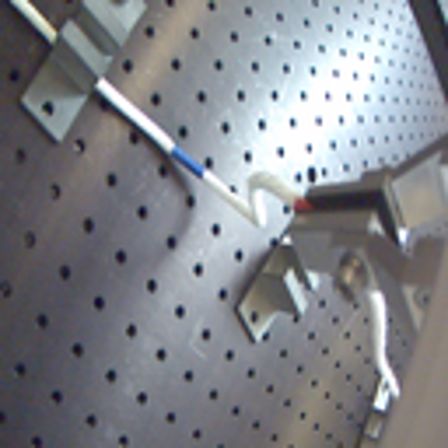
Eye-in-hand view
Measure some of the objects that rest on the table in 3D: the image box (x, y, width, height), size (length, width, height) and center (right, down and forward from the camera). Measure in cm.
- silver metal bracket: [238, 242, 70, 101]; [5.8, 4.1, 2.8]; [4.4, 4.2, 27.0] cm

